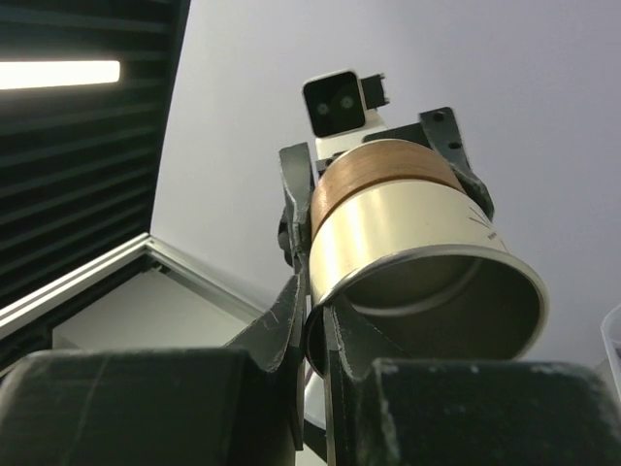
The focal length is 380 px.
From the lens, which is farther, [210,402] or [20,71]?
[20,71]

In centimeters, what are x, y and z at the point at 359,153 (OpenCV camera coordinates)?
(1.7, -3.6, 16.0)

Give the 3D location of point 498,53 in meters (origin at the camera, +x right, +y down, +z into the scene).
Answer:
(0.246, -0.253, 0.516)

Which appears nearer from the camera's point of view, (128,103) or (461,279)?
(461,279)

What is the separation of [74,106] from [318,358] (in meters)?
2.25

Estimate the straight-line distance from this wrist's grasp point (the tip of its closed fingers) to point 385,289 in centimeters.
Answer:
3.8

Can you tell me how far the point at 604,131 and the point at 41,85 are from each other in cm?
196.3

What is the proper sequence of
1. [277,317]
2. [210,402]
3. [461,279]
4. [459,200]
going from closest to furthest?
[210,402]
[277,317]
[459,200]
[461,279]

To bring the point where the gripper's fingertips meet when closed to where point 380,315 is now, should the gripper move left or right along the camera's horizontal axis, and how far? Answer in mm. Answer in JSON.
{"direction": "right", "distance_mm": 30}

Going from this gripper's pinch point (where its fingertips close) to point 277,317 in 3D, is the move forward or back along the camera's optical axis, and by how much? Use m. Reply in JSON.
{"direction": "back", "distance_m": 0.051}

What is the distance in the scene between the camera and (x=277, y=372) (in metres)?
0.04

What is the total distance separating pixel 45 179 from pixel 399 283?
7.347 feet

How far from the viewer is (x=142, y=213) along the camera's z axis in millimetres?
2782

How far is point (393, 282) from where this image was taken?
0.553ft

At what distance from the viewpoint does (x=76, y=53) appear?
180.3 centimetres

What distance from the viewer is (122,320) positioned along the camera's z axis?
274.6cm

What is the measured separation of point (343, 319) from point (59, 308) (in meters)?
3.07

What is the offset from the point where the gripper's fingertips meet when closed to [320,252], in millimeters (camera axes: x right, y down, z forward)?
(2, -13, -16)

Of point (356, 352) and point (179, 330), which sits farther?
point (179, 330)

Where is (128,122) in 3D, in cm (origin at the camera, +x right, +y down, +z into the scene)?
(-112.9, -69.1, 225.5)

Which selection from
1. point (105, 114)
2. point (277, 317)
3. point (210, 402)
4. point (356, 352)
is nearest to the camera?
point (210, 402)

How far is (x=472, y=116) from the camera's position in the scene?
0.56 metres

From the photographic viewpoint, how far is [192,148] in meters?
0.76

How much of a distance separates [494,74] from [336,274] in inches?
20.94

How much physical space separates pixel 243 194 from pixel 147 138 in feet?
6.75

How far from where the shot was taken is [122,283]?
3005 millimetres

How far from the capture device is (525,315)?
140mm
